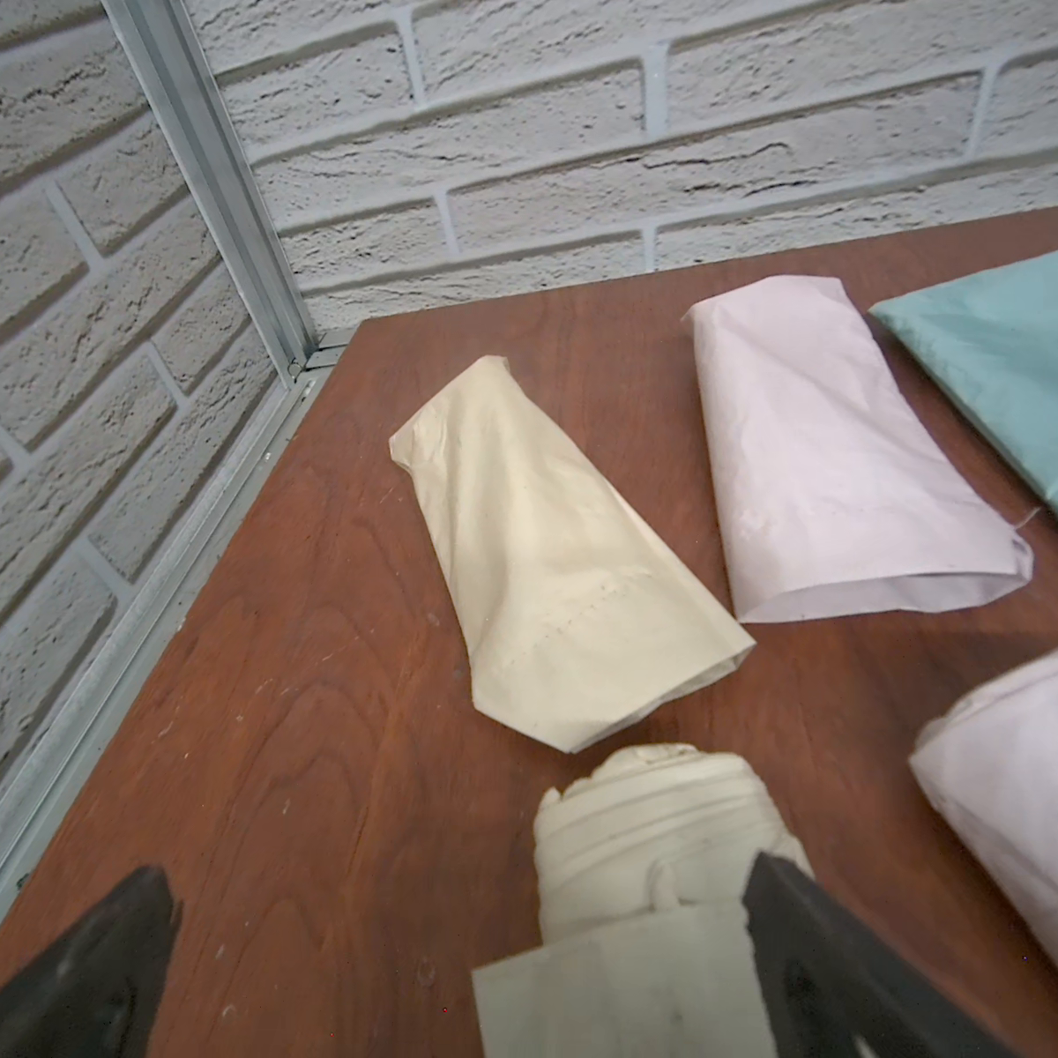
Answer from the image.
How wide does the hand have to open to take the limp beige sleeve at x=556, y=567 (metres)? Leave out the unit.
0.078
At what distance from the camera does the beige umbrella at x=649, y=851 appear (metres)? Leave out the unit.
0.128
